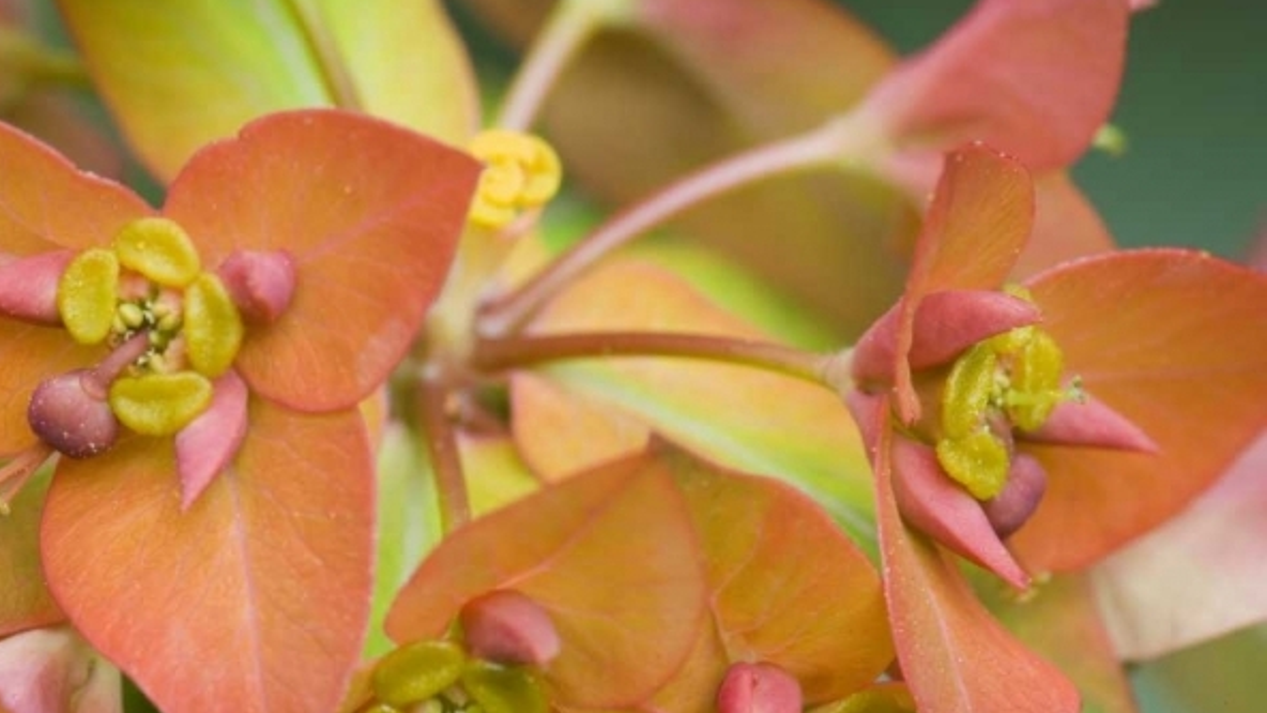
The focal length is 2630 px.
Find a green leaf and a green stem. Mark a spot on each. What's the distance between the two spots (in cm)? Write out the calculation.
Green leaf: pixel (694, 395), depth ≈ 13.5 cm
Green stem: pixel (658, 215), depth ≈ 13.9 cm
Offset across the image ≈ 1.0 cm
Depth offset = 13.9 - 13.5 = 0.4 cm
Straight-line distance = √(offset across the image² + depth offset²) = √(1.0² + 0.4²) = 1.1 cm
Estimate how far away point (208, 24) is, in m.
0.14
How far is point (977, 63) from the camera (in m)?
0.14
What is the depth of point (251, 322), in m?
0.11
